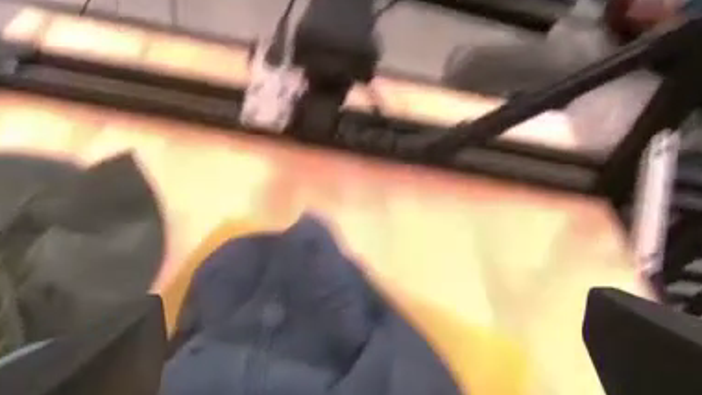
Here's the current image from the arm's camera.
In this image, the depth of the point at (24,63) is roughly 647 mm.
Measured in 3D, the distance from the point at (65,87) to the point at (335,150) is 305 mm.
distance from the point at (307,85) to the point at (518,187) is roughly 278 mm
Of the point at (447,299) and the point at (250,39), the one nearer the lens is the point at (447,299).
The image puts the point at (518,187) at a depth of 727 mm.
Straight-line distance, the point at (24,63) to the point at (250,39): 2071 mm.
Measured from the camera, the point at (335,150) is 690 mm away.
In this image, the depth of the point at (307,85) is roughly 660 mm.
